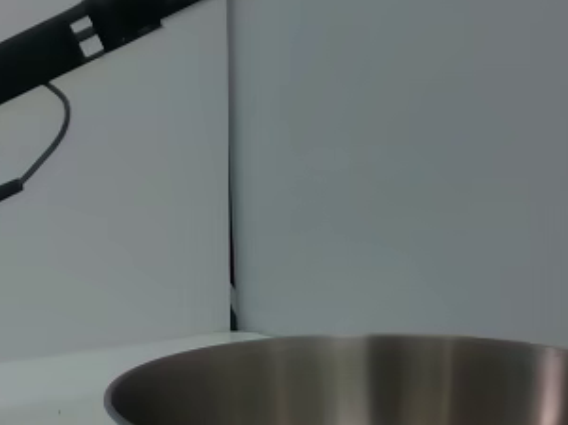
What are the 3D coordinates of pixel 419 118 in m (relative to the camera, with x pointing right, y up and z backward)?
(0.101, 0.071, -0.871)

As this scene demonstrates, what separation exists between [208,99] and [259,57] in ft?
0.256

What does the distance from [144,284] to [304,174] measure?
188mm

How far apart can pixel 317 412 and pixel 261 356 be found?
1.53 inches

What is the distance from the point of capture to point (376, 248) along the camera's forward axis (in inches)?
36.43

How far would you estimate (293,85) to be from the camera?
996 mm

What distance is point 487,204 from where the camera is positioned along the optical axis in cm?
82.3

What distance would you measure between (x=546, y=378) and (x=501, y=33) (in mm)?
343

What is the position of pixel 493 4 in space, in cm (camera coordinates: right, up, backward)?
(14.2, 14.2, -80.5)

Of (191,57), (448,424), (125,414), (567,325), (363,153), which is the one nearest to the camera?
(125,414)

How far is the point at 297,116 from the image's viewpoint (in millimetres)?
995

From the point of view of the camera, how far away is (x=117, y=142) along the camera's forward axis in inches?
40.39

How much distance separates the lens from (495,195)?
0.816 meters

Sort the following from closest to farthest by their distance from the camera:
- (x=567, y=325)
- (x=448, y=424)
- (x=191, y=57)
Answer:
(x=448, y=424)
(x=567, y=325)
(x=191, y=57)

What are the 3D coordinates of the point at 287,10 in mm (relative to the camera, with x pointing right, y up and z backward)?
(3, 174, -992)

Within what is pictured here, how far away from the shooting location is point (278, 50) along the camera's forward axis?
101.0 cm

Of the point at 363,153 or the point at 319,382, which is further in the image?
the point at 363,153

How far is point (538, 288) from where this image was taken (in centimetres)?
79.4

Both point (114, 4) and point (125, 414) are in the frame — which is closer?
point (125, 414)

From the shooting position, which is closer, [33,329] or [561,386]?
[561,386]

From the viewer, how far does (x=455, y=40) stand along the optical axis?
836mm

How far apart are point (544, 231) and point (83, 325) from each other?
432 mm

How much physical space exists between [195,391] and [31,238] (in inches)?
19.50
